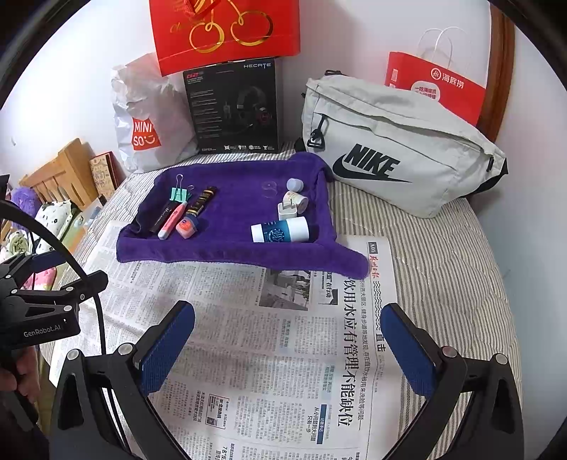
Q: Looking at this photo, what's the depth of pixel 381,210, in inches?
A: 14.3 inches or so.
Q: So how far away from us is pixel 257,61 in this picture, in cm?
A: Estimated at 31.5 centimeters.
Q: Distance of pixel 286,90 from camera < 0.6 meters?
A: yes
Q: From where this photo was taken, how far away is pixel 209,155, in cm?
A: Approximately 50.2 centimeters.
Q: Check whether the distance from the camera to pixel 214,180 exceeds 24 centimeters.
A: yes
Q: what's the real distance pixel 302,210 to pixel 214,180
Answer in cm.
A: They're about 19.8 centimeters apart.
